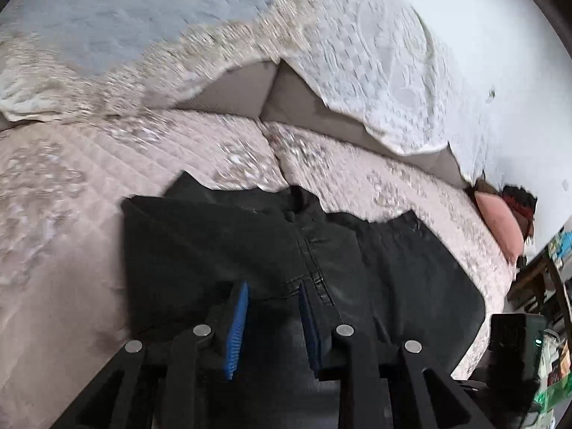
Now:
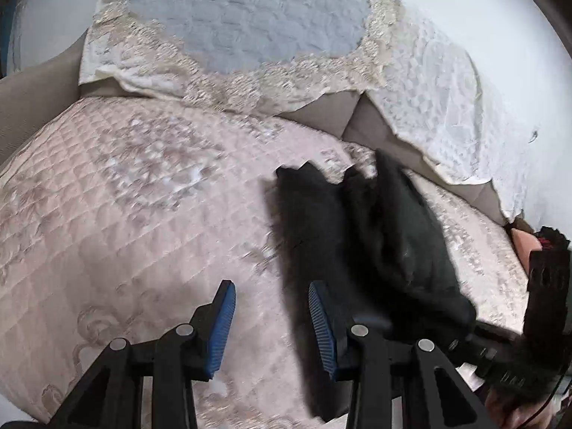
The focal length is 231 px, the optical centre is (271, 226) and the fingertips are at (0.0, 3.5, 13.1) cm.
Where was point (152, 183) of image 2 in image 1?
[9, 252]
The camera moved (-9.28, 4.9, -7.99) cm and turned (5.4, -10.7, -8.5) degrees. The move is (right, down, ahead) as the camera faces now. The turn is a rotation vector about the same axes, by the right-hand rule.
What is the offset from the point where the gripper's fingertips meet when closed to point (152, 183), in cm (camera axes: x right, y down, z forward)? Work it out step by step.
In image 1: (9, 252)
Lens distortion: too large to triangulate
Depth by eye: about 22.5 cm
Right of the camera: about -13.1 cm
Down from the camera: about -4.7 cm
Offset = (right, down, depth) - fingertips = (-13.1, -4.7, 22.5) - (0.0, 3.5, 13.1) = (-13.1, -8.2, 9.4) cm
Between the fingers? no
